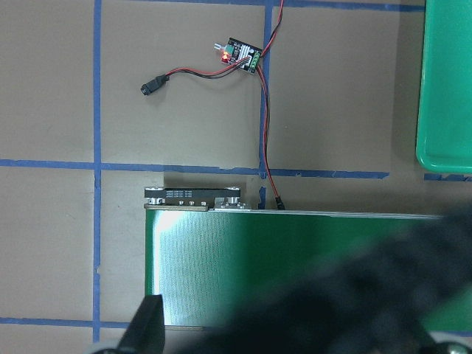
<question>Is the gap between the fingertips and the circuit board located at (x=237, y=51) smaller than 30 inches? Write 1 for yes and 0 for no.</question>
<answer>1</answer>
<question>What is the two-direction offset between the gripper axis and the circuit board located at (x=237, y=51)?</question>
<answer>left by 0.6 inches / up by 7.8 inches</answer>
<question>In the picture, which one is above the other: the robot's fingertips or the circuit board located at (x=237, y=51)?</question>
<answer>the circuit board located at (x=237, y=51)</answer>
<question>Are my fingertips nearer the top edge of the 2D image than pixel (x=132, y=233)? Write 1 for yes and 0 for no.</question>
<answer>0</answer>
